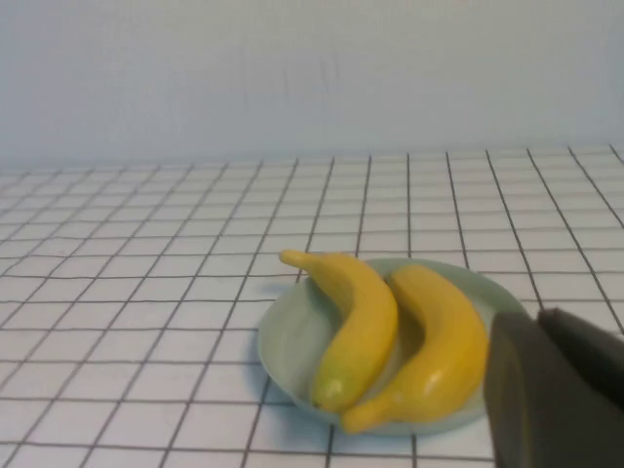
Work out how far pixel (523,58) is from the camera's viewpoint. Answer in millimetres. 698
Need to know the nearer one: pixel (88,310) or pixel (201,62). pixel (88,310)
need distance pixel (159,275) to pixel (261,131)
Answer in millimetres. 298
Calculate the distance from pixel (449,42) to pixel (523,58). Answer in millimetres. 87
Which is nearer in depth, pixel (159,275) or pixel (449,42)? pixel (159,275)
